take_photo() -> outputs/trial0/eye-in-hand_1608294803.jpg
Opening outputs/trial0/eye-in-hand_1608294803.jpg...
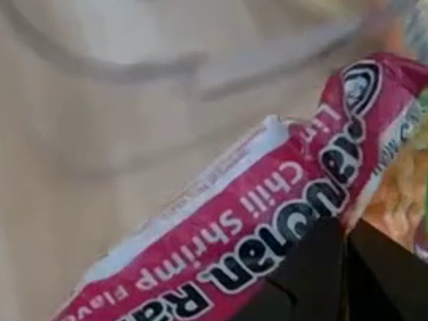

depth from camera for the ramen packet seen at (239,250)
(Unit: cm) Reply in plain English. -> The camera is 10.8cm from the ramen packet seen at (239,250).
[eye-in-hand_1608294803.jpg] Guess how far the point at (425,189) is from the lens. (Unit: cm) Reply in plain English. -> Close to 12.1cm.
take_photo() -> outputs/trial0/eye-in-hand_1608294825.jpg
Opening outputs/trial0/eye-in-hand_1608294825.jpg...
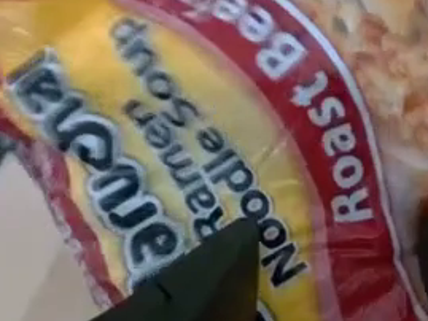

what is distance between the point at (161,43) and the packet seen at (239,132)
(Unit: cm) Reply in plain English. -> Just about 2.6cm.
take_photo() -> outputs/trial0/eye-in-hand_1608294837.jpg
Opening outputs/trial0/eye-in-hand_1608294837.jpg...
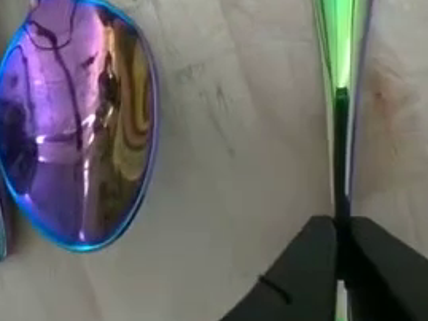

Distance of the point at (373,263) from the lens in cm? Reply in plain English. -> It's about 7.8cm away.
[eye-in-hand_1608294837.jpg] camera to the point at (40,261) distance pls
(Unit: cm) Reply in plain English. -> Depth: 12.7cm.
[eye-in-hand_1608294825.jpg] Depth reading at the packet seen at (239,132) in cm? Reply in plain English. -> I'd estimate 10.4cm.
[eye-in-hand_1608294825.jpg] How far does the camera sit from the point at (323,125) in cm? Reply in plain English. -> I'd estimate 10.0cm.
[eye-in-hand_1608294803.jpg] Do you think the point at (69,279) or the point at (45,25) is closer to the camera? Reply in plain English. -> Should be the point at (69,279).
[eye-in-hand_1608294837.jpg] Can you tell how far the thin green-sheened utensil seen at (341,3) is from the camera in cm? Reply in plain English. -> I'd estimate 10.2cm.
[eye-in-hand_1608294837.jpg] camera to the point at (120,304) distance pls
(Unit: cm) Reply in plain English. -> Approximately 12.5cm.
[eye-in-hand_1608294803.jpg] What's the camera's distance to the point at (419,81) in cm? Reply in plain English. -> 11.2cm or so.
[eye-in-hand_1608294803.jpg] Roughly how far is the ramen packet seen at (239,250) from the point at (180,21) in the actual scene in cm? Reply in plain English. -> The distance is about 20.6cm.
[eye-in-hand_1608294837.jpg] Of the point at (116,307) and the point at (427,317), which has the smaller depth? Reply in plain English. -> The point at (427,317), I think.
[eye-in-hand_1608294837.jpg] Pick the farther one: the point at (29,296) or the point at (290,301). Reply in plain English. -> It would be the point at (29,296).
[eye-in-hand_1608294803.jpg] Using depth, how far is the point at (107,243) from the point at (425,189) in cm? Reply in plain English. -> 15.0cm or so.
